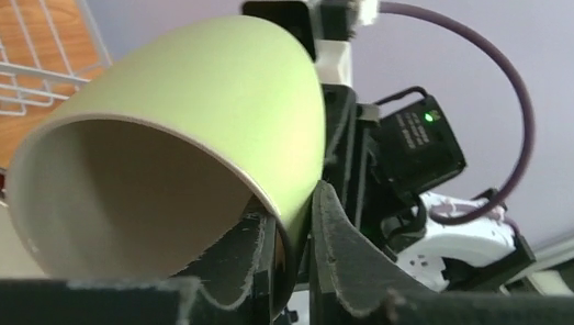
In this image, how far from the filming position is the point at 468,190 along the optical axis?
0.802 metres

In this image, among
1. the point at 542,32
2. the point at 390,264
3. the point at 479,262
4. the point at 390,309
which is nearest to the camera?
the point at 390,309

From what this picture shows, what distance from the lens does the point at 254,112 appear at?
0.122 metres

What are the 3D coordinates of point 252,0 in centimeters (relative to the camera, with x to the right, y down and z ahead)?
(-1.8, -8.8, 25.4)

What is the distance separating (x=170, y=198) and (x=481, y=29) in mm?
697

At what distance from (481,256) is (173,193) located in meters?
0.430

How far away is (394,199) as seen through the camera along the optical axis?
0.320 meters

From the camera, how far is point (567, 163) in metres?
0.786

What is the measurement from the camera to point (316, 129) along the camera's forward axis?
0.481ft

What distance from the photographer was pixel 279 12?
0.832 feet

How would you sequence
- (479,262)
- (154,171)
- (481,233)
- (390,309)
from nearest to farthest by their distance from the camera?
(390,309) < (154,171) < (481,233) < (479,262)

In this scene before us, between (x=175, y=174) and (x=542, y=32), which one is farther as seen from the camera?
(x=542, y=32)

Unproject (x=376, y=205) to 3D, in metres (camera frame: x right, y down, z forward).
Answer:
(0.065, 0.031, 0.343)

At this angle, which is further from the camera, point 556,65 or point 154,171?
point 556,65

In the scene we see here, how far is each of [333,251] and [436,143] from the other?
0.229m

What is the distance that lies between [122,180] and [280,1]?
135 mm

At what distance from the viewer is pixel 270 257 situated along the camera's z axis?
8.9 centimetres

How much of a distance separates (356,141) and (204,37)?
133 millimetres

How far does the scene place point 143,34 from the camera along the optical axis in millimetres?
807

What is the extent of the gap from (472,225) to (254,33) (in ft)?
1.287

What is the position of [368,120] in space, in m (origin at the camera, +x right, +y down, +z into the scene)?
(0.043, -0.023, 0.251)

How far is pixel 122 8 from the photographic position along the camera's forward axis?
2.619 ft

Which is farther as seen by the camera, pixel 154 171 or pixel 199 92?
pixel 154 171
